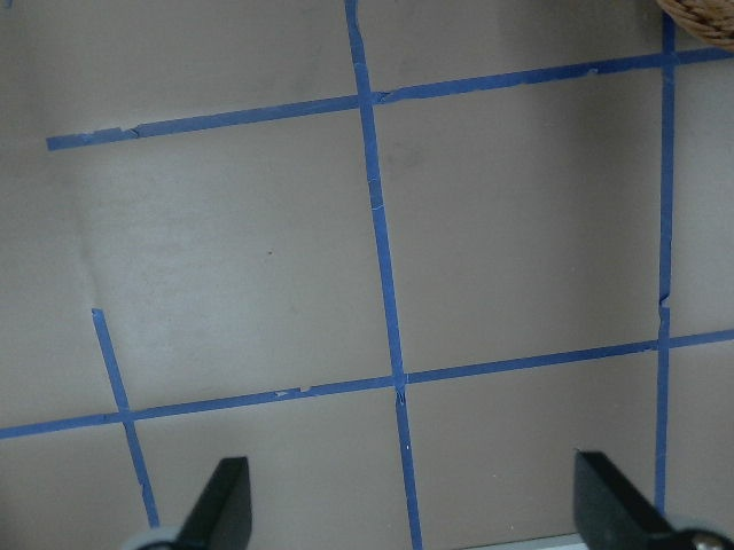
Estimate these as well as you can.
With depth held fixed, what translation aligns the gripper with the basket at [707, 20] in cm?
right: 20.1 / up: 19.9
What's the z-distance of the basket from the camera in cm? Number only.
33.5
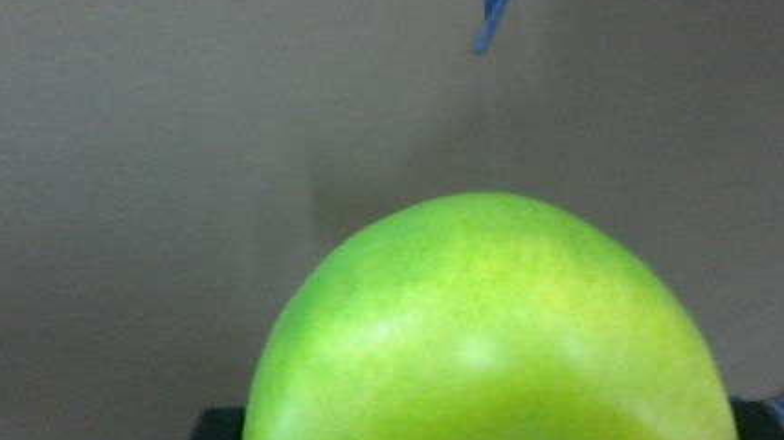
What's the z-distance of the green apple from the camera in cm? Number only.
12.2
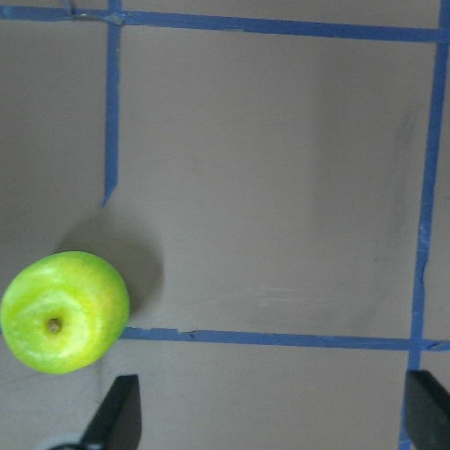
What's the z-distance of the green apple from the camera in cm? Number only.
26.8
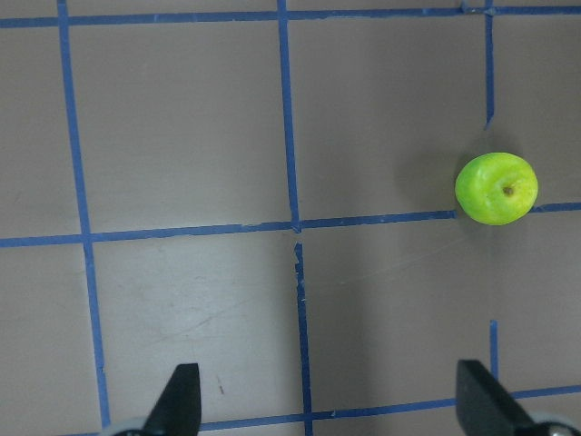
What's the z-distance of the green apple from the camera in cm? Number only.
44.5
